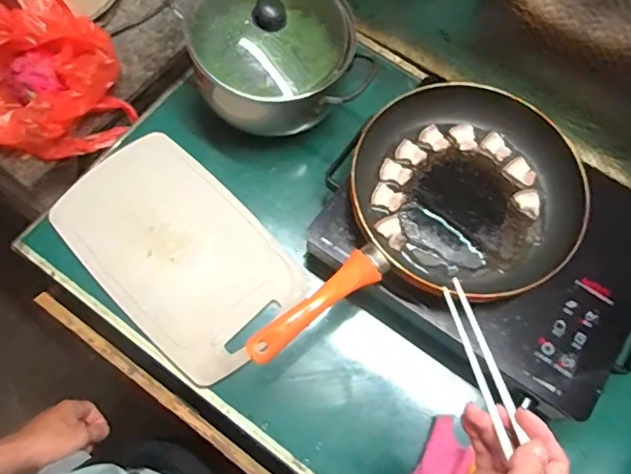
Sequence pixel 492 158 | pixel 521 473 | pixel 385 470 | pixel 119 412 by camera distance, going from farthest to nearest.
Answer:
pixel 119 412, pixel 492 158, pixel 385 470, pixel 521 473

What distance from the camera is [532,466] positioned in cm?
38.1

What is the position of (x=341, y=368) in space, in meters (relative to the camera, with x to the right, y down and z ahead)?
(0.033, 0.170, 0.669)

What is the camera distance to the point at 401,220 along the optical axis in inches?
26.15

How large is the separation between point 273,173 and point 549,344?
432 mm

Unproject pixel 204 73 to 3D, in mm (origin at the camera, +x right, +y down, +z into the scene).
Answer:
(-147, -215, 679)

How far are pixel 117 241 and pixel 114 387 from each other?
3.046 ft

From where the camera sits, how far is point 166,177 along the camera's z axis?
72.8 centimetres

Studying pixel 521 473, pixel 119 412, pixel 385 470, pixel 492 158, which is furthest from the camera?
pixel 119 412

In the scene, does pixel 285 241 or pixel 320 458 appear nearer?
pixel 320 458

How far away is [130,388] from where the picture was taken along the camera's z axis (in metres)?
1.462

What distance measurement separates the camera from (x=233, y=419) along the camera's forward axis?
644 millimetres

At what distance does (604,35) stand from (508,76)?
0.488 ft

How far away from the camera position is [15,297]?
5.329ft

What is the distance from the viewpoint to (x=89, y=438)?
25.03 inches

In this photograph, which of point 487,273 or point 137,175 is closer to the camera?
point 487,273

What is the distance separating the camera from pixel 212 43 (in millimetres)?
669

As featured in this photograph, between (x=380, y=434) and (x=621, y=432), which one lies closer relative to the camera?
(x=380, y=434)

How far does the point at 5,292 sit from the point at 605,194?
1.679 m

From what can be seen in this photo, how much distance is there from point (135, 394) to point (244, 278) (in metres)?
0.954

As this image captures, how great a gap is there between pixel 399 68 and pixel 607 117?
0.313 meters

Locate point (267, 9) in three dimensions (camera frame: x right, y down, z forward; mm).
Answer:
(-62, -290, 664)

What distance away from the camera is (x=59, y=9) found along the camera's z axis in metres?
0.745
